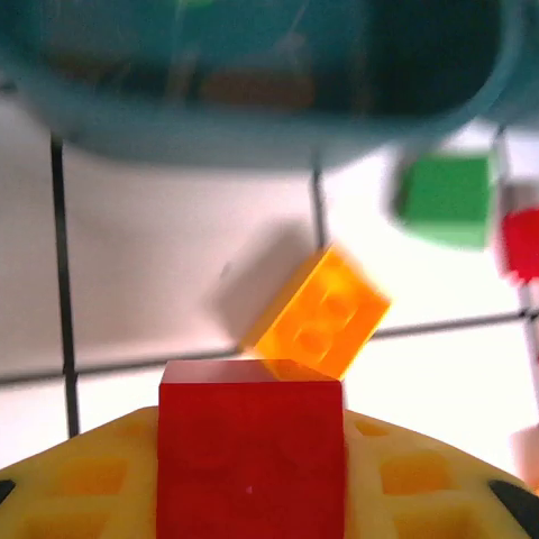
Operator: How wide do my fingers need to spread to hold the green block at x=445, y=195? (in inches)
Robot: 1.5
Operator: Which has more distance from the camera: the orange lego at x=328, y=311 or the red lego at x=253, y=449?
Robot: orange lego
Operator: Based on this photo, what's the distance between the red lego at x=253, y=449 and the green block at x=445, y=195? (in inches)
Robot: 5.9
